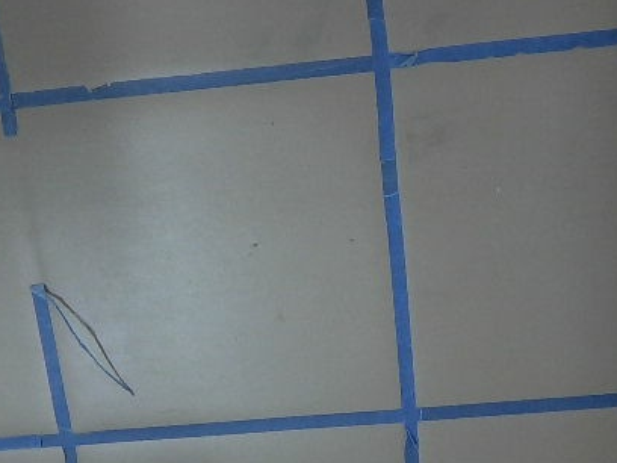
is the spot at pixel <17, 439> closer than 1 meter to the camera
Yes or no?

Yes.

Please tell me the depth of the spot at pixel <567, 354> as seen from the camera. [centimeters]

It's about 46.8 centimeters away.

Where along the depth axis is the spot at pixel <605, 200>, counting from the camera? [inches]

Close to 17.5 inches.

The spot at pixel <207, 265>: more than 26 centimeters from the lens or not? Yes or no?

Yes.

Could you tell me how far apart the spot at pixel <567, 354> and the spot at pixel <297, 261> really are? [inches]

7.6 inches or so.

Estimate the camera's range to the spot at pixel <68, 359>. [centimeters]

The spot at pixel <68, 359> sits about 50.4 centimeters away.

